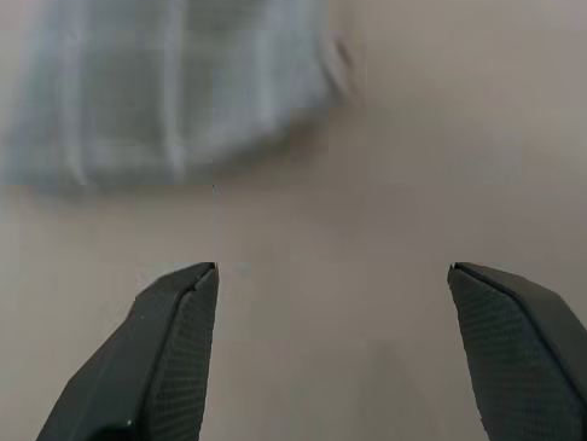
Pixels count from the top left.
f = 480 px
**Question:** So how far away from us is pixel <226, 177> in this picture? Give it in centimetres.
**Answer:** Roughly 15.6 centimetres.

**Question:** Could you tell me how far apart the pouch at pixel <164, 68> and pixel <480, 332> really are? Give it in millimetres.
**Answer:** 170 millimetres or so.

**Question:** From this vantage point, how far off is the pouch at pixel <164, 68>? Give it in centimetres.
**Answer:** Maybe 20.3 centimetres.

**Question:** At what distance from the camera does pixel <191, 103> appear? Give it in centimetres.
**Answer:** The depth is 18.4 centimetres.

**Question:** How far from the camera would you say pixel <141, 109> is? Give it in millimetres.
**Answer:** Pixel <141, 109> sits about 186 millimetres away.

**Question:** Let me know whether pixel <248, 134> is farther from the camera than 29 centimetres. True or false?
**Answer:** False.

